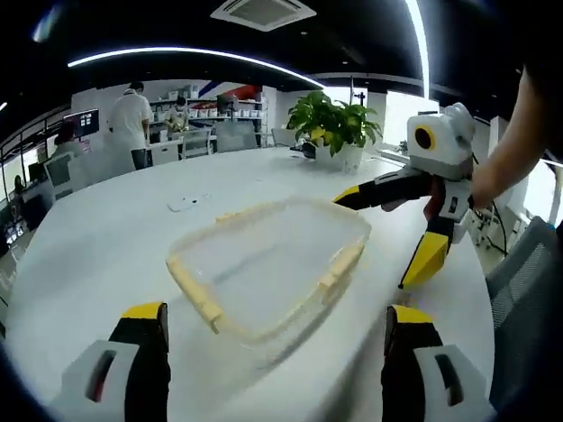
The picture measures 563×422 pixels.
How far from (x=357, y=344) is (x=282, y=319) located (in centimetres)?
9.7

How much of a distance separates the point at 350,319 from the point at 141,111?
2.691 metres

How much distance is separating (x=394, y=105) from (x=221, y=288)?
5960 mm

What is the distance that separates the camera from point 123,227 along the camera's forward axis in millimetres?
265

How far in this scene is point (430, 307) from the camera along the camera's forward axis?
5.97 inches

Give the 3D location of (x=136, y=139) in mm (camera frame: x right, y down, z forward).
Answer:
(-1769, -903, 1720)

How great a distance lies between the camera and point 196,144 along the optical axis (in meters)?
2.756

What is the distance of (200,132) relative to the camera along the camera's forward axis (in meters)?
2.754

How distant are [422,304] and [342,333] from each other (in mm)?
113

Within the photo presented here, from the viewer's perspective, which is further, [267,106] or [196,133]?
[267,106]

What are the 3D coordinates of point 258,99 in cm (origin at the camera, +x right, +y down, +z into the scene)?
(-73.1, -369.3, 553.7)

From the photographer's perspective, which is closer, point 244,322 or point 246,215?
point 244,322

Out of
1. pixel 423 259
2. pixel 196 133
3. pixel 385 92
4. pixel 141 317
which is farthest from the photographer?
pixel 385 92

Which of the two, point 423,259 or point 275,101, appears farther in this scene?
point 275,101

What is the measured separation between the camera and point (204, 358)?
0.108 m

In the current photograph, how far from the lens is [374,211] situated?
15.41 inches

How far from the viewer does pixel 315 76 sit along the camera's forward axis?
16.323ft

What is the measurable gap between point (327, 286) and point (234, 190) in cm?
38.7

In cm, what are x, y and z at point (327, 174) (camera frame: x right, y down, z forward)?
(16.4, -13.1, 66.3)

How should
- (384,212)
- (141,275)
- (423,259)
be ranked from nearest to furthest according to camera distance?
1. (423,259)
2. (141,275)
3. (384,212)

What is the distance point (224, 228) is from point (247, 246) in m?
0.094

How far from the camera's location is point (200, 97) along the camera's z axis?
4340 millimetres

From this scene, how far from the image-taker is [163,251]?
225 mm
